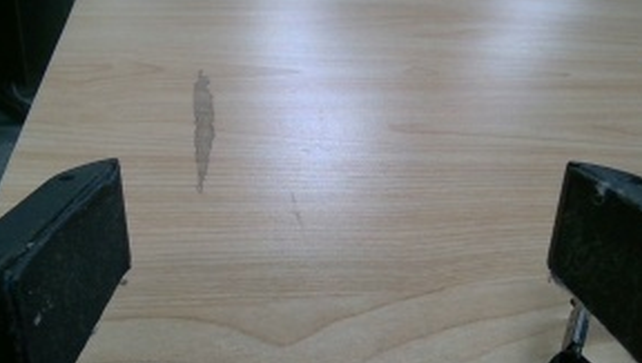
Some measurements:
Of the spot at (181, 128) and the spot at (357, 252), the shallower in depth is the spot at (357, 252).
Of the spot at (306, 38) and the spot at (558, 141), the shallower in depth is the spot at (558, 141).
Of the spot at (487, 143) and the spot at (351, 41), the shallower in depth is the spot at (487, 143).
In this image, the depth of the spot at (397, 92) is roughly 258 mm.
distance from the spot at (357, 252) to the spot at (487, 143) is roughly 102 mm
